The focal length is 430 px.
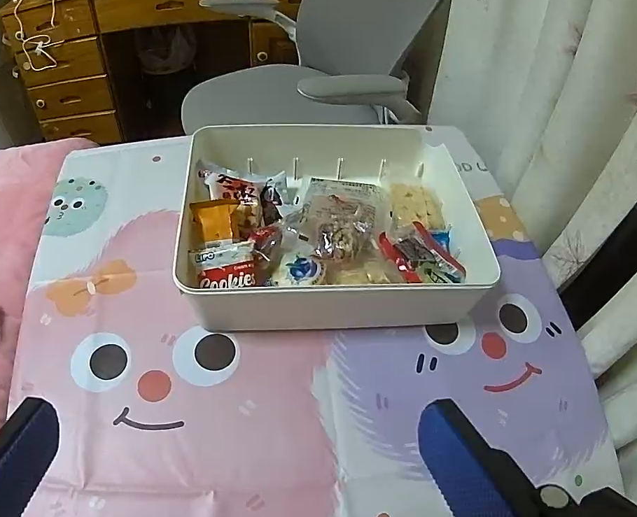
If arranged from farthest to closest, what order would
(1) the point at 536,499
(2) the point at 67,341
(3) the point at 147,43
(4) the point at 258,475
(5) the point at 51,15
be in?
(3) the point at 147,43, (5) the point at 51,15, (2) the point at 67,341, (4) the point at 258,475, (1) the point at 536,499

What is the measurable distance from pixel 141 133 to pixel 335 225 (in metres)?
1.481

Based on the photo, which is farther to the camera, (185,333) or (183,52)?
(183,52)

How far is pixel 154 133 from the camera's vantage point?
1.707m

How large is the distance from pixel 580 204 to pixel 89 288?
0.627 metres

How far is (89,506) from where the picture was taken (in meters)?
0.307

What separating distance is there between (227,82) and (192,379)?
37.23 inches

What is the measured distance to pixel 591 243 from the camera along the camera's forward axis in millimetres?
454

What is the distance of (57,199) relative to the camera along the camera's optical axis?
538 millimetres

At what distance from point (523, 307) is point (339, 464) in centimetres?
30.1

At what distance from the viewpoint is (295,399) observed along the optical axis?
1.320 feet

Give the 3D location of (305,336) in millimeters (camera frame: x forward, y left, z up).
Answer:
(444, 13, -80)

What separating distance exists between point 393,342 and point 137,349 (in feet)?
0.883

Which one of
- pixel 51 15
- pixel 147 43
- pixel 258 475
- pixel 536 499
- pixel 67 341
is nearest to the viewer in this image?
pixel 536 499

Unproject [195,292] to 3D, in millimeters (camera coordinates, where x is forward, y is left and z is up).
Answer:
(365, 106, -30)

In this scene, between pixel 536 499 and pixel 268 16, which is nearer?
pixel 536 499

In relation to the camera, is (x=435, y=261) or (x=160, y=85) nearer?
(x=435, y=261)

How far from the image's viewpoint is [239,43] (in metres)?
1.621

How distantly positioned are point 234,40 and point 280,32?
0.447 meters

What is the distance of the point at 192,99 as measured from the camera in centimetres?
107.1

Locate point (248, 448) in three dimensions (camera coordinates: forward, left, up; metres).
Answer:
(0.366, 0.060, -0.174)

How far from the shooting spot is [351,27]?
0.948 metres

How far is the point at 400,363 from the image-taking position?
0.437 m
